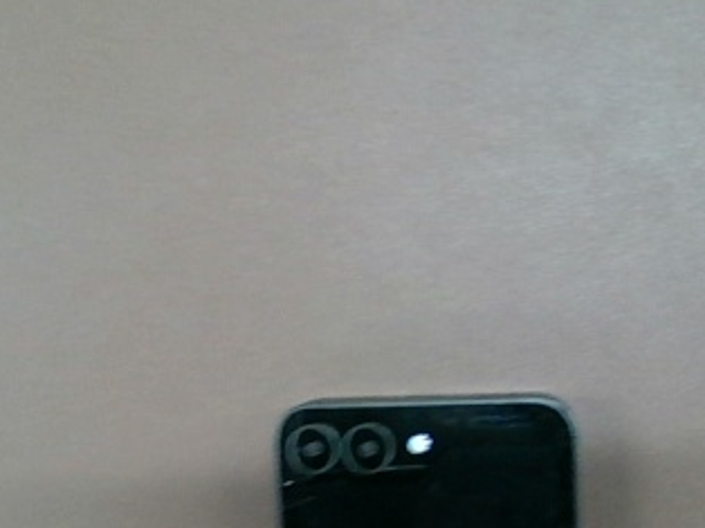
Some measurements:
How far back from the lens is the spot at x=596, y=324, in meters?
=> Depth: 0.206 m.
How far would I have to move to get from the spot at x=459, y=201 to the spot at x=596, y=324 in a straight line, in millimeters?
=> Looks like 44 mm.
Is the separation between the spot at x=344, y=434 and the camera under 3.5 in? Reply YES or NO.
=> NO
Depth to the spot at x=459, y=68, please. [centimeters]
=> Close to 21.5 cm.
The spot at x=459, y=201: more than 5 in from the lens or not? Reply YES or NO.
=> YES
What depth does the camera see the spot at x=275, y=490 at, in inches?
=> 8.6 in from the camera.
